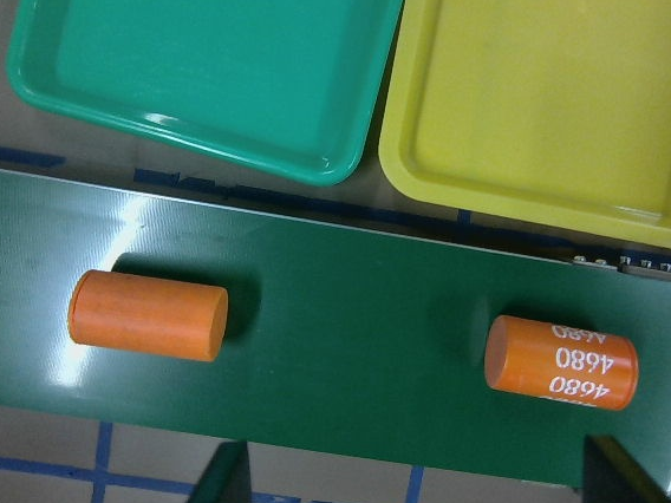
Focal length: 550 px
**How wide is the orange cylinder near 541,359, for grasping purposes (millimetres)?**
43 mm.

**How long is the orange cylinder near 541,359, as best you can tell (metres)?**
0.088 m.

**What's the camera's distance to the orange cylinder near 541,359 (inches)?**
12.6 in.

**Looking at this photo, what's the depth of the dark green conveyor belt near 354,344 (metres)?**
0.356 m.

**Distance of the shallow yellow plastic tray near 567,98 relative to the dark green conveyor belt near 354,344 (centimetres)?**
24.1 cm.

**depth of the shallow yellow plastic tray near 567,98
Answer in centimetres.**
41.1 cm.

